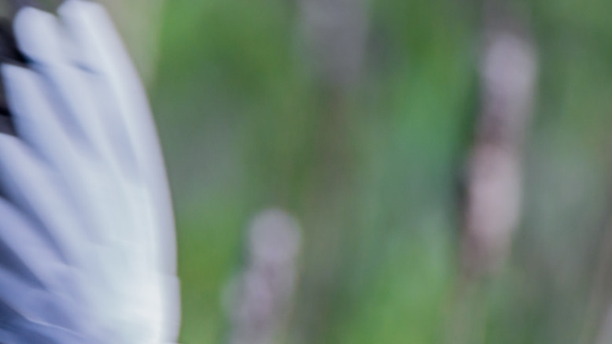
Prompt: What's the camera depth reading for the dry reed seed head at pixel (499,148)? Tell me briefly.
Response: It's roughly 145cm from the lens.

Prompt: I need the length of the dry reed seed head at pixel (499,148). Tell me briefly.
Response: My estimate is 18cm.

